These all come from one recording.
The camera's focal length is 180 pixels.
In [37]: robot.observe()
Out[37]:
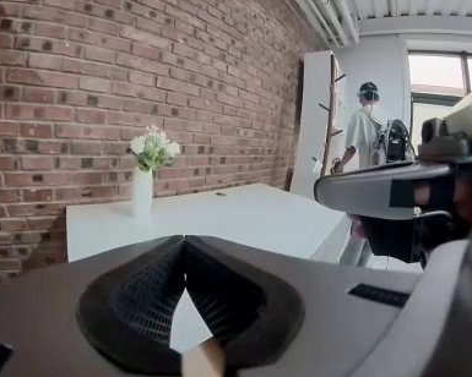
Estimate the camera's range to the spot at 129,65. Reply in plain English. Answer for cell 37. The depth is 51.9 centimeters.
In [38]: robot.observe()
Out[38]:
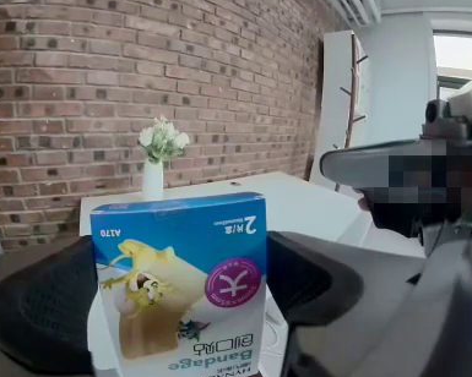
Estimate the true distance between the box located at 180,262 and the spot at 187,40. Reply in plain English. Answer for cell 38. It comes to 86.8 centimeters.
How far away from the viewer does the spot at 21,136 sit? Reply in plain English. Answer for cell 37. Somewhere near 32.6 centimeters.
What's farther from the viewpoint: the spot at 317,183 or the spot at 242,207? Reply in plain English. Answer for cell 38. The spot at 317,183 lies farther out.
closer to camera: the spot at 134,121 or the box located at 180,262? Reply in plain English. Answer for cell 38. Pretty sure it's the box located at 180,262.
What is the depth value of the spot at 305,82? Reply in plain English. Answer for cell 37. It's 156.8 centimeters away.
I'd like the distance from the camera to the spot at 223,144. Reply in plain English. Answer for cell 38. Its depth is about 96.8 centimeters.
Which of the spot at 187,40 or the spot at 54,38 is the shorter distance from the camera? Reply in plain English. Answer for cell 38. Going with the spot at 54,38.
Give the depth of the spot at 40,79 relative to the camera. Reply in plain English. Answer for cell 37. About 30.6 centimeters.
